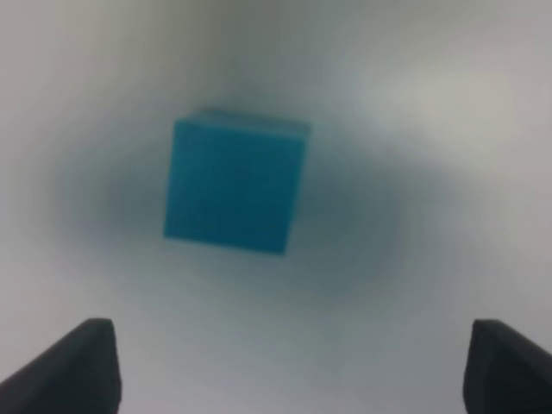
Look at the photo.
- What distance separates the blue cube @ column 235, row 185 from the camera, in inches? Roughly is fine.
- around 7 in
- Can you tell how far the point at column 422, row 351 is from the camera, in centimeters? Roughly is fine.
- around 23 cm
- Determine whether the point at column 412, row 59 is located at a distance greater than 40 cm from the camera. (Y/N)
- N
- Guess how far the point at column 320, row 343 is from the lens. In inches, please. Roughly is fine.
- around 9 in
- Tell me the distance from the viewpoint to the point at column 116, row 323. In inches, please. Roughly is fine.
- around 10 in
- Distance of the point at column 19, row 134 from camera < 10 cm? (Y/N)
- N
